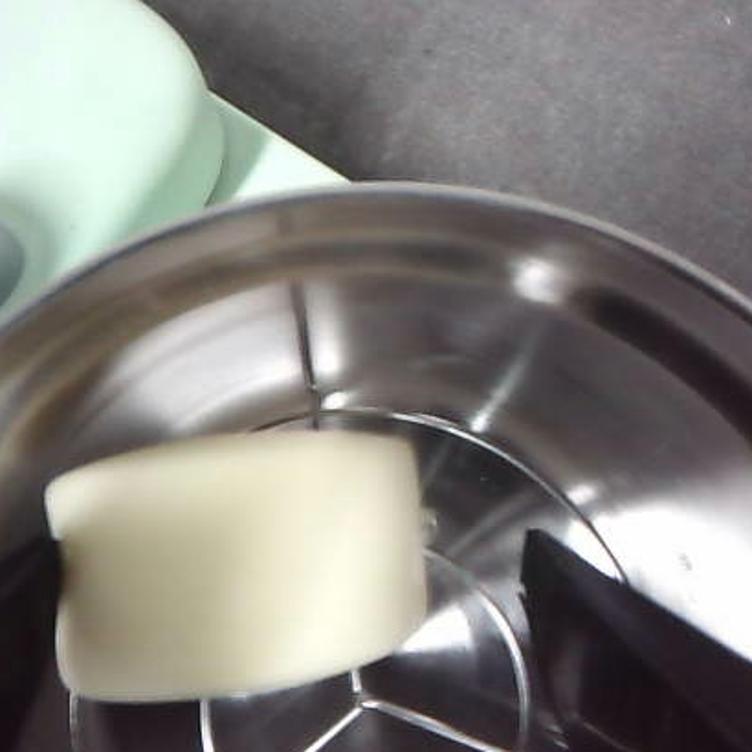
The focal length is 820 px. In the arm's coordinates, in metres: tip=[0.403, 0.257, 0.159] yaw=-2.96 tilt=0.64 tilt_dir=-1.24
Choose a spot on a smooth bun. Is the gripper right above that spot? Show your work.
Smooth bun: at (241, 587)
Where the gripper would land: (296, 561)
Offset right in the picture ≈ -0.007 m
Offset up in the picture ≈ -0.004 m
Picture right, in the arm's axes = (cos(yaw), sin(yaw)) = (cos(-2.96), sin(-2.96)) = (-0.984, -0.181)
Picture up, in the arm's axes = (-sin(yaw), cos(yaw)) = (0.181, -0.984)
Move = offset right · picture right + offset up · picture up = -0.007 · (-0.984, -0.181) + (-0.004) · (0.181, -0.984) = (0.006, 0.005) m
Target = tip + move = (0.403, 0.257) + (0.006, 0.005) = (0.409, 0.262) m
Length of the move = √(0.006² + 0.005²) = 0.008 m
Lined up (within 0.02 m)? 0.008 < 0.02, so yes
